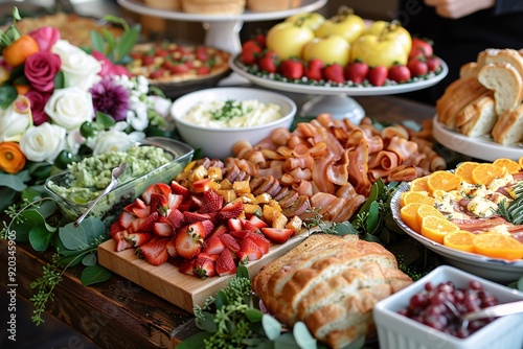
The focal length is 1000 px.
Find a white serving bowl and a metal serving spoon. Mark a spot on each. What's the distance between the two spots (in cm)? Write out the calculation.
White serving bowl: at (228, 135), depth ≈ 169.6 cm
Metal serving spoon: at (104, 192), depth ≈ 150.6 cm
Offset in the image plane ≈ 20.5 cm
Depth offset = 169.6 - 150.6 = 19.0 cm
Distance = √(offset in the image plane² + depth offset²) = √(20.5² + 19.0²) = 28.0 cm
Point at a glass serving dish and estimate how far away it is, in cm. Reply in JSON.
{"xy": [126, 187], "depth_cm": 153.8}
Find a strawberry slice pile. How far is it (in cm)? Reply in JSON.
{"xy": [194, 229], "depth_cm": 139.4}
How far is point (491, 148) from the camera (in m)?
1.568
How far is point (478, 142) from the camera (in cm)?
158.9
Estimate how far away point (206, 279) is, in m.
1.362
